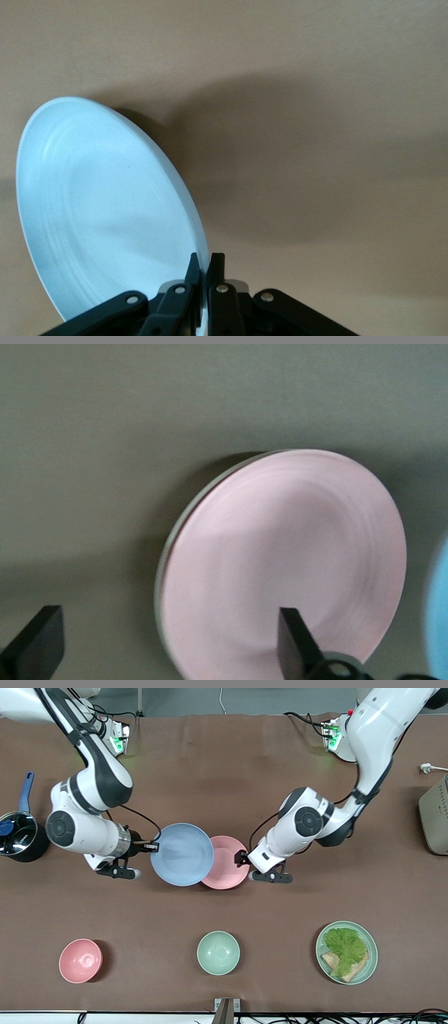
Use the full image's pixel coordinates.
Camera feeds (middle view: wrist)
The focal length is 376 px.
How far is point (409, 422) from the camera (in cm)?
31.0
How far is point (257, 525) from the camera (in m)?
0.273
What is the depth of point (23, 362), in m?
0.225
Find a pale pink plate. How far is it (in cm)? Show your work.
Pixel: (288, 573)
Endpoints: (159, 632), (399, 515)
Apparent size = √((399 − 159)² + (632 − 515)²) = 267 px
Physical size ≈ 19.7 cm
Depth = focal length × physical size ÷ apparent size = 376 × 19.7 ÷ 267 = 27.7 cm
